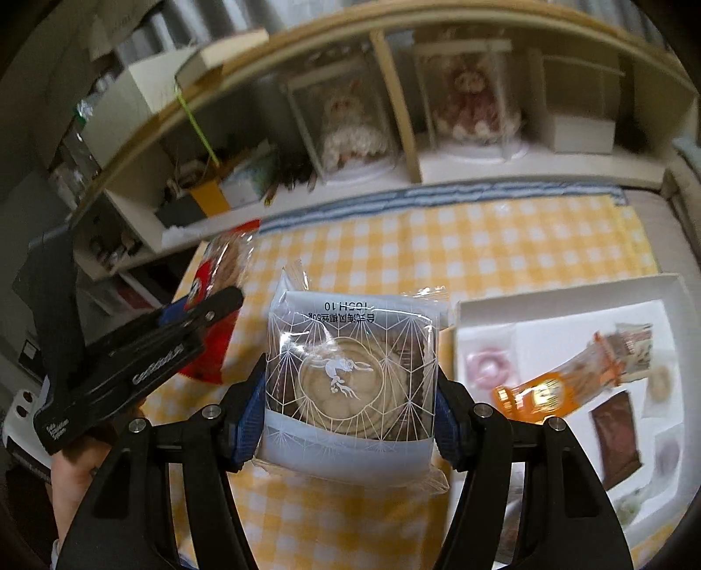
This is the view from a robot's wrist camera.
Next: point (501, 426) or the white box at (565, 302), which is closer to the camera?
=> It looks like point (501, 426) is nearer.
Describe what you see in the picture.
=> A gripper holds a clear patterned packet with something round and tan inside, above a yellow and white checked cloth with an open white box of small wrapped items on the right and shelves behind.
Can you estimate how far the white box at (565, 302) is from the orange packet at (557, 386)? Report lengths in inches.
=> ~3.4 in
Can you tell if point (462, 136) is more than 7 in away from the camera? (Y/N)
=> Y.
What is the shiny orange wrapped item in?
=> It is in the open white box.
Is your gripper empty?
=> No, it is holding a clear patterned packet.
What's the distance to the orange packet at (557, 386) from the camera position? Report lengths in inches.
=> The orange packet at (557, 386) sits about 6.2 in away.
